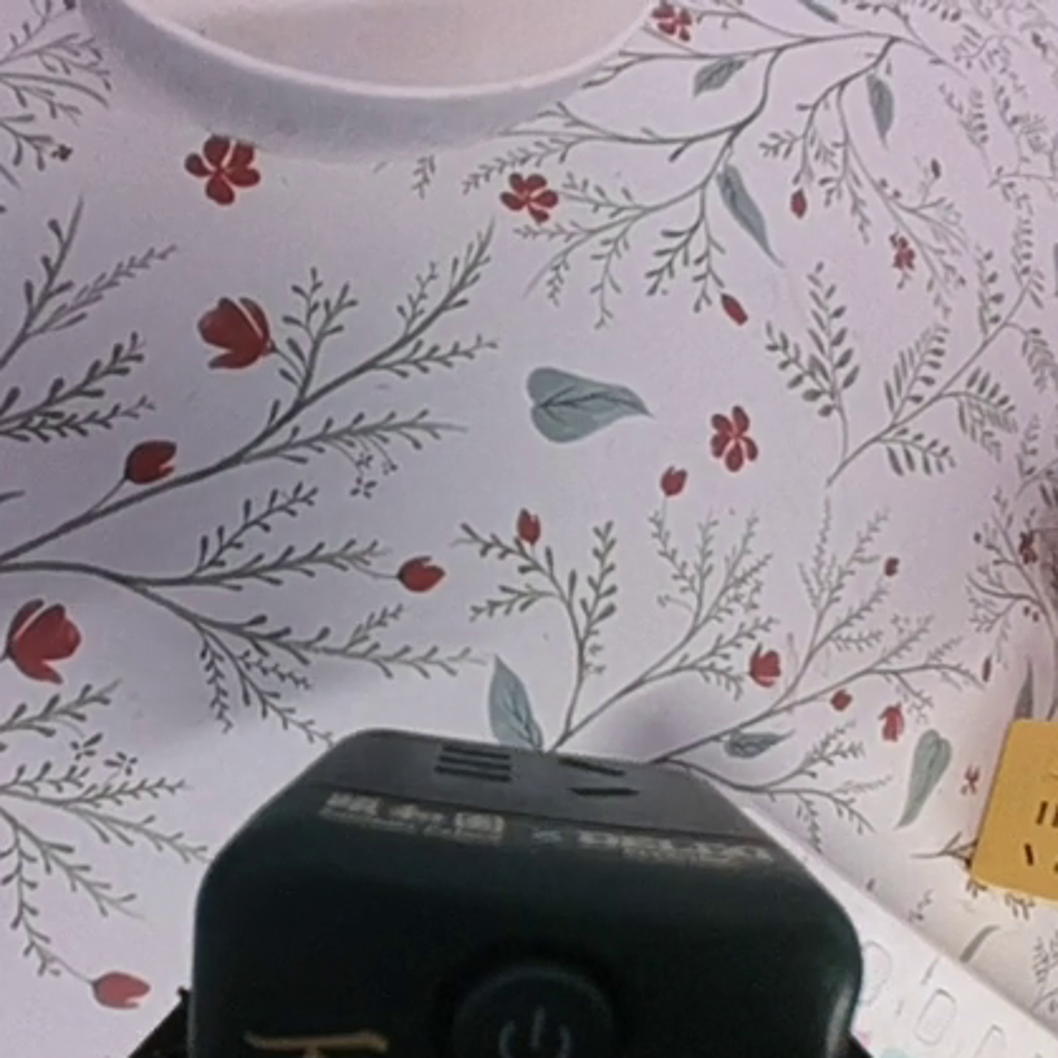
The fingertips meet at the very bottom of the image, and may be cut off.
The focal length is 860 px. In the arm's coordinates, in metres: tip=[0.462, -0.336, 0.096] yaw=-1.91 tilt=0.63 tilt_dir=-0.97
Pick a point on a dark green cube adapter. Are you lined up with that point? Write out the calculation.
Dark green cube adapter: pixel (523, 973)
Going straight down, the gripper lands at: (494, 1030)
Gap right in the image ≈ -0.011 m, after correcting for the viewing angle (in raw pixels, the point is right of the landing spot)
Gap up in the image ≈ 0.023 m
Image right, in the arm's axes = (cos(yaw), sin(yaw)) = (cos(-1.91), sin(-1.91)) = (-0.333, -0.943)
Image up, in the arm's axes = (-sin(yaw), cos(yaw)) = (0.943, -0.333)
Move = gap right × image right + gap up × image up = -0.011 × (-0.333, -0.943) + 0.023 × (0.943, -0.333) = (0.025, 0.003) m
Goal = tip + move = (0.462, -0.336) + (0.025, 0.003) = (0.487, -0.333) m
Length of the move = √(0.025² + 0.003²) = 0.025 m
Lined up (within 0.02 m)? 0.025 ≥ 0.02, so no
